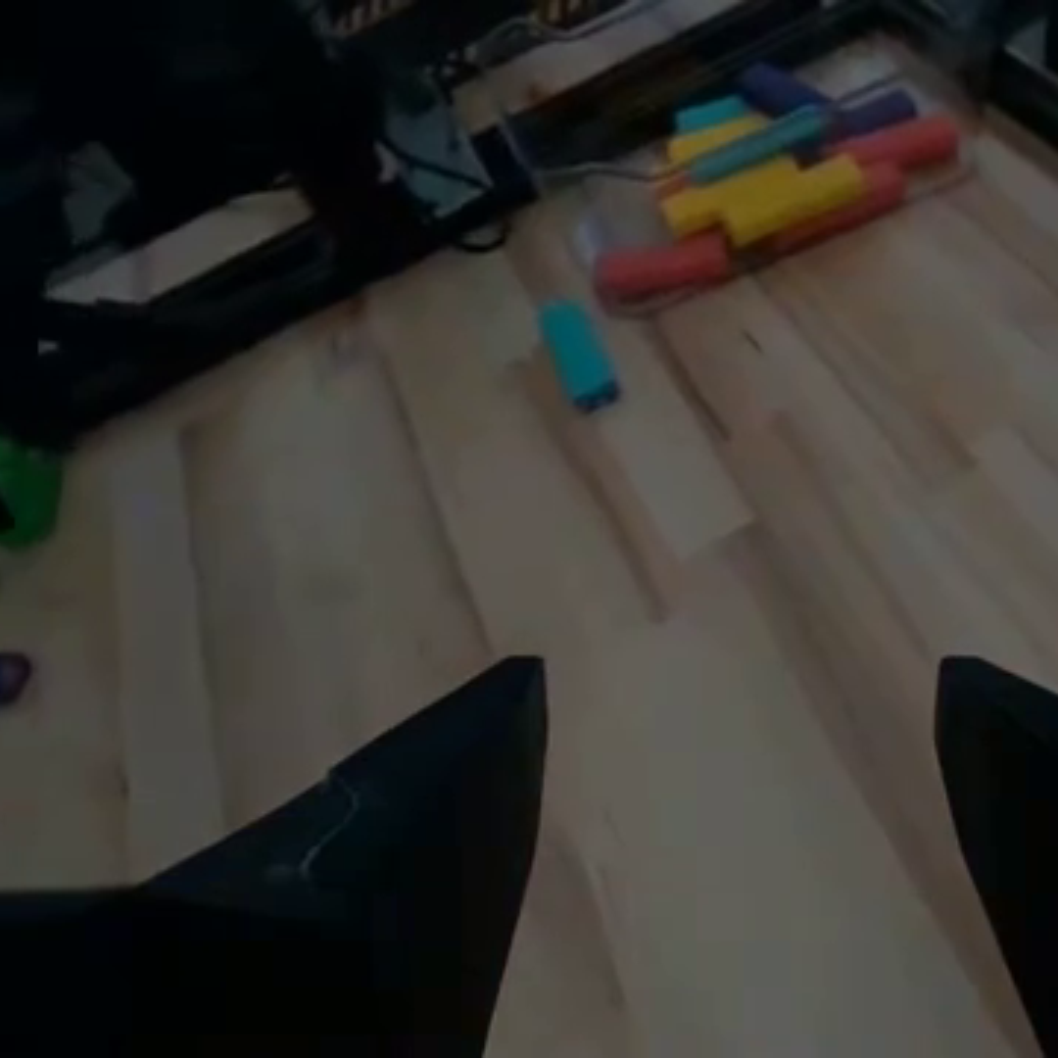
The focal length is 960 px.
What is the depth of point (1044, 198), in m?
0.507
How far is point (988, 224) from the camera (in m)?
0.507
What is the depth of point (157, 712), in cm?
46.9
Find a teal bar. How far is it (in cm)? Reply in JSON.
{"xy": [797, 130], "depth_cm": 53.4}
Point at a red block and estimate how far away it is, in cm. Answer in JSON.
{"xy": [639, 274], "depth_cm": 53.4}
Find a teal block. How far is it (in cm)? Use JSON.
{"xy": [580, 362], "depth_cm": 51.0}
